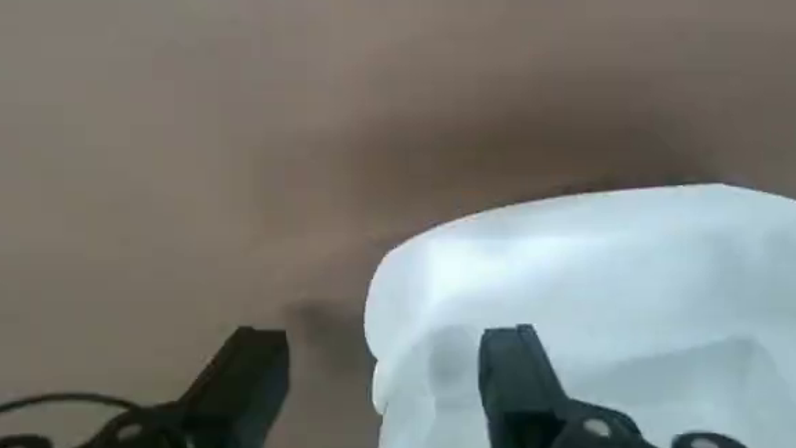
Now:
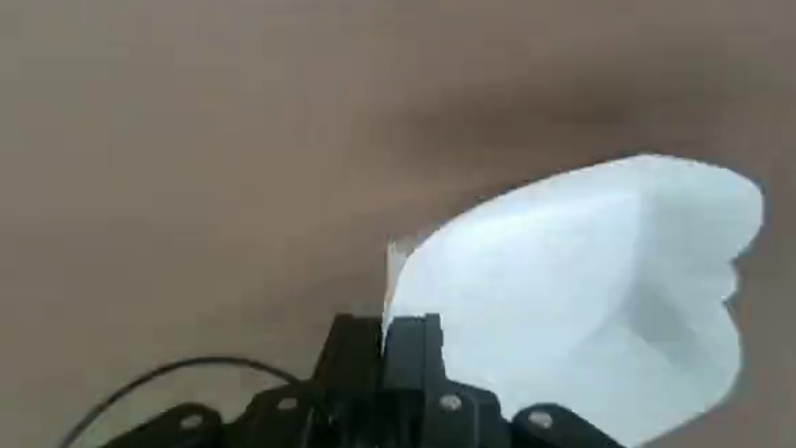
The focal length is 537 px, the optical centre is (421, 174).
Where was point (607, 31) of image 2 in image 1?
[648, 59]
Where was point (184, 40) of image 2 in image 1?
[106, 87]
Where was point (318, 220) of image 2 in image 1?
[287, 311]
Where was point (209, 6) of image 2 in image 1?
[137, 42]
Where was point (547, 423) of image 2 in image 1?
on the gripper
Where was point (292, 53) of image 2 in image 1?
[247, 99]
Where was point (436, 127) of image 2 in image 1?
[435, 188]
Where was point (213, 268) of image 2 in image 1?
[152, 377]
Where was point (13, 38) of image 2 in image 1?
out of view
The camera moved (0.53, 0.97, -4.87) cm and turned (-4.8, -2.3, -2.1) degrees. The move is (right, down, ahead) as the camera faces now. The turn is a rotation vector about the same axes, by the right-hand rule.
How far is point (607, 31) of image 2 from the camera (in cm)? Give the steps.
Match in image 1: (648, 59)
Lens distortion: small
Without the rotation = (648, 59) rotated by (4.8, 2.3, 2.1) degrees = (684, 18)
Shift in x = 684 − 607 = 77 px
Pixels from centre = 684 − 421 = 263 px
Depth = (focal length × move right − pixels from centre × move ahead) ÷ shift = (537 × 0.53 − 263 × (-4.87)) ÷ 77 = (284.61 − (-1280.81)) ÷ 77 = 1565.42 ÷ 77 = 20.3 cm
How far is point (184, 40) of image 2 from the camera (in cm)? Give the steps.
Match in image 1: (106, 87)
Lens distortion: small
Without the rotation = (106, 87) rotated by (4.8, 2.3, 2.1) degrees = (133, 31)
Shift in x = 133 − 184 = -51 px
Pixels from centre = 133 − 421 = -288 px
Depth = (focal length × move right − pixels from centre × move ahead) ÷ shift = (537 × 0.53 − (-288) × (-4.87)) ÷ (-51) = (284.61 − 1402.56) ÷ (-51) = -1117.95 ÷ (-51) = 21.9 cm
